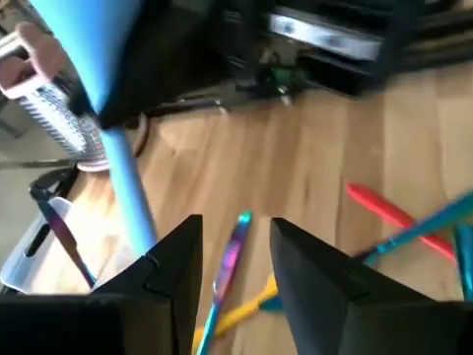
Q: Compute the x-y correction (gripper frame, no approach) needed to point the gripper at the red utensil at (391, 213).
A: 17.1 cm right, then 8.2 cm down
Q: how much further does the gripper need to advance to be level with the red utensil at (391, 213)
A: approximately 18.5 cm
